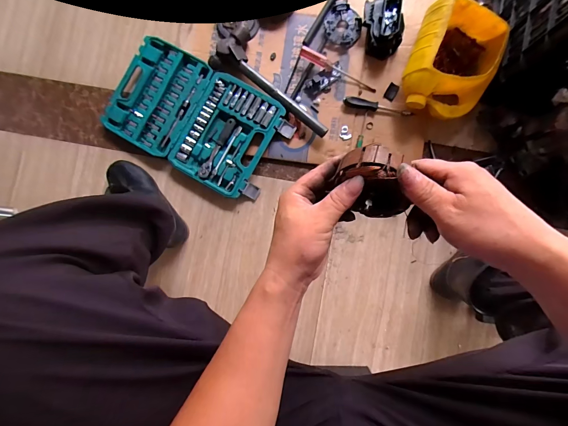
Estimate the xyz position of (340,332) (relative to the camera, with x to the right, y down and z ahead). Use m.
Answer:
(0.133, 0.282, 0.680)

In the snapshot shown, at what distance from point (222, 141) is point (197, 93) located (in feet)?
0.429

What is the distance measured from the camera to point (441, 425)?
0.313 metres

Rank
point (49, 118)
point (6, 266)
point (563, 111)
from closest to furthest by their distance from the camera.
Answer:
point (6, 266) < point (563, 111) < point (49, 118)

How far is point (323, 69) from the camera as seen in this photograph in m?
0.705

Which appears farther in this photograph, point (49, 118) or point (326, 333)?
point (49, 118)

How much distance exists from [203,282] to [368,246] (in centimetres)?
40.8

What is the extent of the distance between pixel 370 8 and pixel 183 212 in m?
0.645

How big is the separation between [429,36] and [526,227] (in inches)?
21.76

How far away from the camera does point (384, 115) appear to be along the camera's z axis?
2.240 feet

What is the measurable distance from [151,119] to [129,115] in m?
0.063

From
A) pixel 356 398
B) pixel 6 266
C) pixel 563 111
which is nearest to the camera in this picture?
pixel 6 266

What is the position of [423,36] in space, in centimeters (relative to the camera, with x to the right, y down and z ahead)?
(29.6, -37.6, 61.1)

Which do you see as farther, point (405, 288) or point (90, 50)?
point (90, 50)

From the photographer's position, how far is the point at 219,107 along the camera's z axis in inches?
27.06

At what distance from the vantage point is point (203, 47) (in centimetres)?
72.1

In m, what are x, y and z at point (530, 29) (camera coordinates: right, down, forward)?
(0.482, -0.359, 0.563)

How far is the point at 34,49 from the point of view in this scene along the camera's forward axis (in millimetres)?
806

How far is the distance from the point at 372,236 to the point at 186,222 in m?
0.455

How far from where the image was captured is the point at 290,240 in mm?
273

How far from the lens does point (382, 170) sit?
26.2 cm

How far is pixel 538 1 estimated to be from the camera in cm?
55.3

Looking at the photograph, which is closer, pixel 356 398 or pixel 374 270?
pixel 356 398
